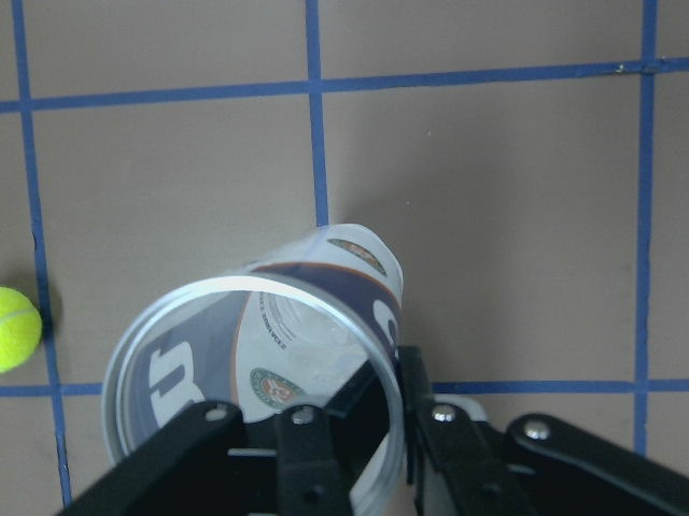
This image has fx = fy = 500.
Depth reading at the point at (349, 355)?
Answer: ~237 millimetres
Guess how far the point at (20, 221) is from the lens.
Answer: ~411 millimetres
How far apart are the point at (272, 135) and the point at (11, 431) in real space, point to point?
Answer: ~341 millimetres
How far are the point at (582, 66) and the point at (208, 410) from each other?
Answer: ~358 millimetres
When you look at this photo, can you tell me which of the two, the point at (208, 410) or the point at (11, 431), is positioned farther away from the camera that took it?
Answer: The point at (11, 431)
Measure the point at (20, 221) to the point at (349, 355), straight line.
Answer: ~330 millimetres
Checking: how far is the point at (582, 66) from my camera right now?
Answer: ~358 millimetres
